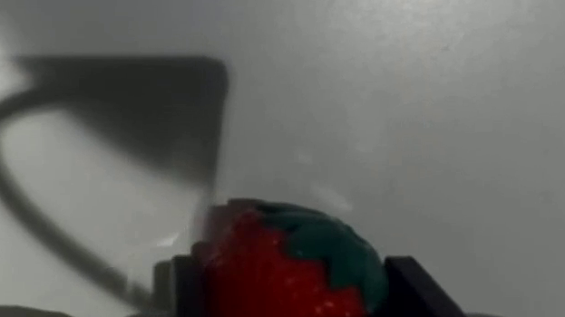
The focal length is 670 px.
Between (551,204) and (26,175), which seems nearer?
(26,175)

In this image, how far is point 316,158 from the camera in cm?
18.1

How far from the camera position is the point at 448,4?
0.180 meters

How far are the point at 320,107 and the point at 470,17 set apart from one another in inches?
1.71

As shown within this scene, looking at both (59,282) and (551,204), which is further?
(551,204)

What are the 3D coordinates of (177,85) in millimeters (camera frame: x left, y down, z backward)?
(27, -19, -171)

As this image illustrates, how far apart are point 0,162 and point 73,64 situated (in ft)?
0.106

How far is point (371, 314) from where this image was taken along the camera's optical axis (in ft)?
0.498

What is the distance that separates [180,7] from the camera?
0.551 feet

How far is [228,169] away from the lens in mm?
177

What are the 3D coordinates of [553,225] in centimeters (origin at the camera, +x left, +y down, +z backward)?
(-7.3, 1.9, -19.7)

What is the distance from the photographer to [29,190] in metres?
0.168

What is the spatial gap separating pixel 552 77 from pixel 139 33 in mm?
108

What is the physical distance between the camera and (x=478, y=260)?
7.69 inches

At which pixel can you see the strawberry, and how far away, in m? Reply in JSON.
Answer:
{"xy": [280, 287], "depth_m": 0.146}

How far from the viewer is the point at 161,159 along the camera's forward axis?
0.569 feet

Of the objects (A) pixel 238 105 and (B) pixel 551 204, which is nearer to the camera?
(A) pixel 238 105
